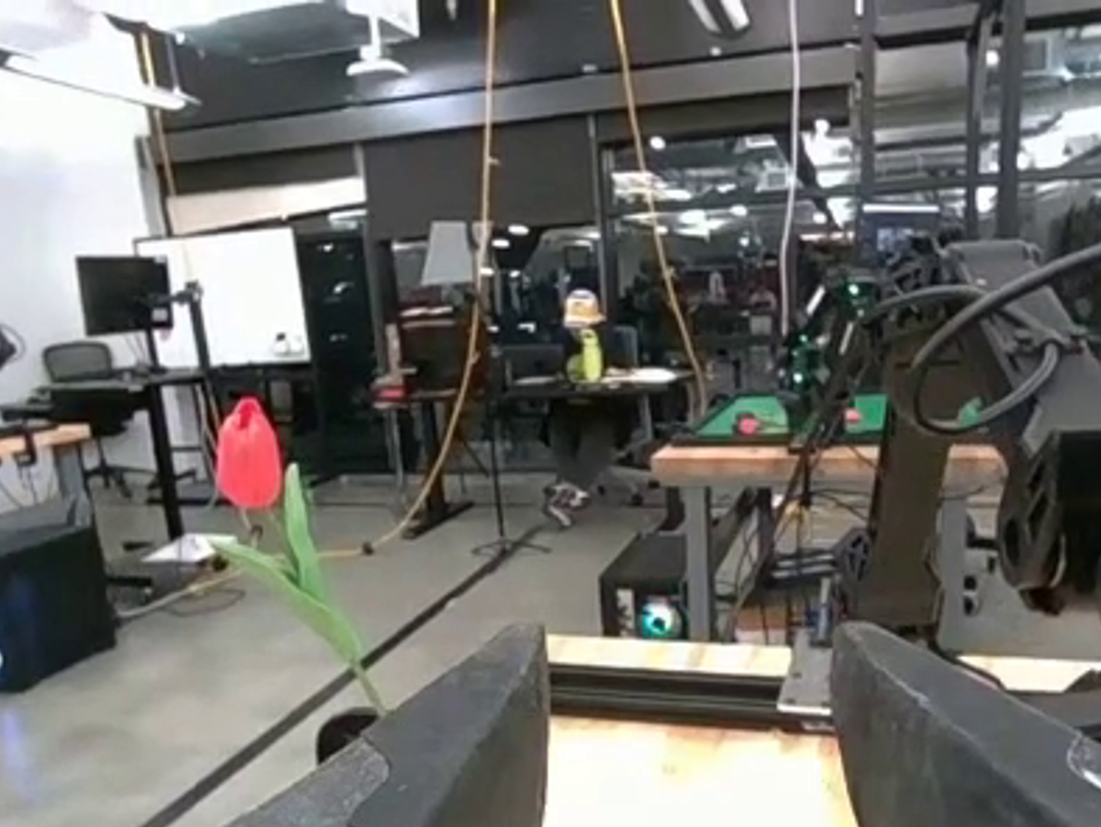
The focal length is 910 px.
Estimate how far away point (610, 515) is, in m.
4.97
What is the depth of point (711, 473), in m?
2.13
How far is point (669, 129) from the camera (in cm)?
500.4
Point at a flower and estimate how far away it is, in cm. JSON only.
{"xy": [247, 465], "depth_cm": 42.8}
